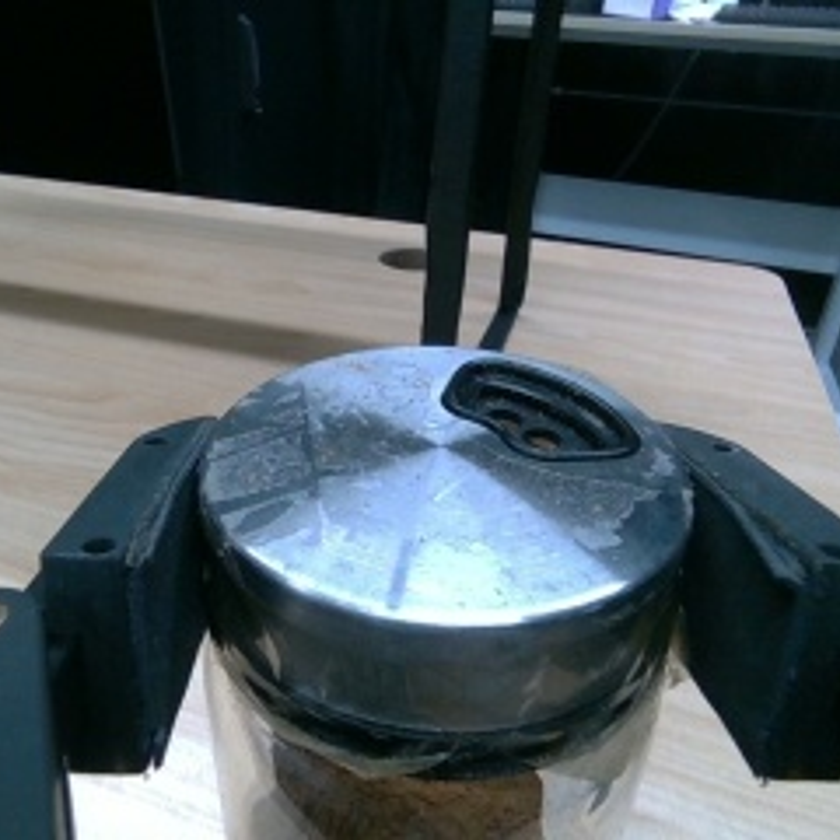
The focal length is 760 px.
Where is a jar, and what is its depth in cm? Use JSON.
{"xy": [449, 498], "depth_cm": 7.6}
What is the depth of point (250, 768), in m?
0.083
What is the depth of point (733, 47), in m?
1.293
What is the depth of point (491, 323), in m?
0.440
